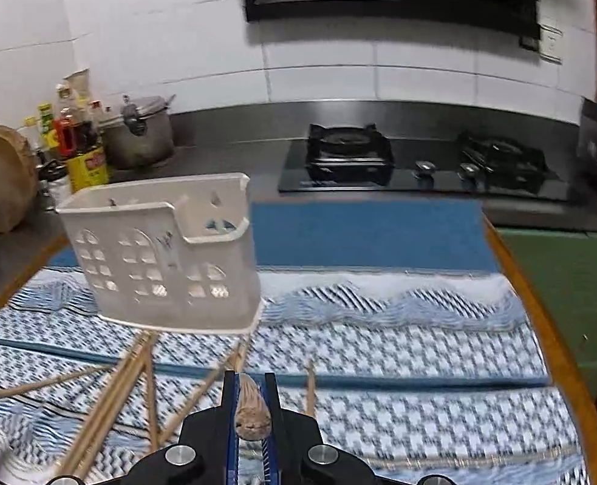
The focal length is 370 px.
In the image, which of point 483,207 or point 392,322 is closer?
point 392,322

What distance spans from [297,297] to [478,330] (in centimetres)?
19.8

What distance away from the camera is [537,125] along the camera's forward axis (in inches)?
40.43

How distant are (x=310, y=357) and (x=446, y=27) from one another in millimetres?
1086

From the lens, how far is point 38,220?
2.471 ft

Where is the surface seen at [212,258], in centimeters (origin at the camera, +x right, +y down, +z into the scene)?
(-7.4, 1.3, 31.8)

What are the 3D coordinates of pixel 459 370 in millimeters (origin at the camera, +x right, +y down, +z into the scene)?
(147, 108, 298)

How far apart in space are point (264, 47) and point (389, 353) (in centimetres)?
99.8

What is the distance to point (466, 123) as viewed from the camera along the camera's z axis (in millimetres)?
1061

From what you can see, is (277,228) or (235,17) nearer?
(277,228)

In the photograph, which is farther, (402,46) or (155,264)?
(402,46)

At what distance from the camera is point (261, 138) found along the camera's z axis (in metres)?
1.147

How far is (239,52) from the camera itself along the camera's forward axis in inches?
40.66

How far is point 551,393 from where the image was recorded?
0.264 meters

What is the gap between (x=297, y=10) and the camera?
0.918 meters

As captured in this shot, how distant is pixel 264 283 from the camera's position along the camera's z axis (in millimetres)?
434

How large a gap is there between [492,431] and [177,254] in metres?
0.309
